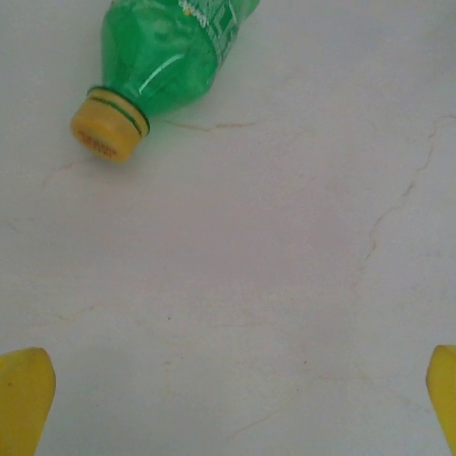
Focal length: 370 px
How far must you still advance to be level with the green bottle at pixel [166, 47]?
4.6 in
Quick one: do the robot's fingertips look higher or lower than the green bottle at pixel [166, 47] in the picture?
lower
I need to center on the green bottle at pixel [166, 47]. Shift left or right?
left
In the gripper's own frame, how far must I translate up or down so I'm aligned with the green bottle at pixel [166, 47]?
2.8 in up
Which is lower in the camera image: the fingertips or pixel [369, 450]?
pixel [369, 450]
